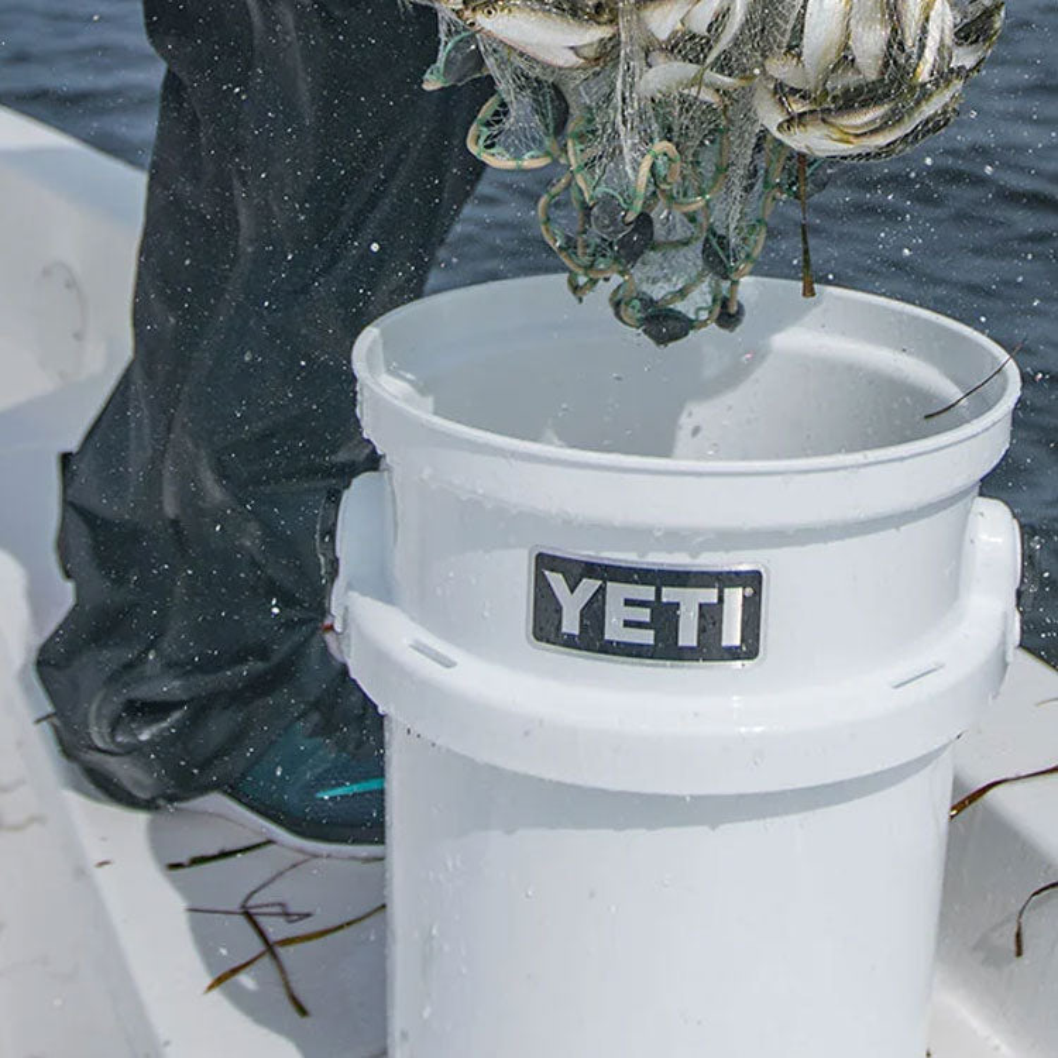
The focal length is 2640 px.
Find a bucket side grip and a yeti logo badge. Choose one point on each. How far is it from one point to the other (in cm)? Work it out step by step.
Bucket side grip: pixel (995, 563), depth ≈ 139.6 cm
Yeti logo badge: pixel (645, 611), depth ≈ 127.1 cm
Gap in the image plane ≈ 19.2 cm
Depth gap = 139.6 - 127.1 = 12.5 cm
Distance = sqrt(gap in the image plane^2 + depth gap^2) = sqrt(19.2^2 + 12.5^2) = 22.9 cm
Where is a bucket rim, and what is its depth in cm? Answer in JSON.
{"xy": [691, 464], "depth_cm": 123.3}
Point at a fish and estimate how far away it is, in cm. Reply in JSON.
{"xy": [861, 120], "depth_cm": 122.5}
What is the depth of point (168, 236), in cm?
175.7
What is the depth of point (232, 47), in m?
1.650
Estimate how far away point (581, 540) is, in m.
1.267
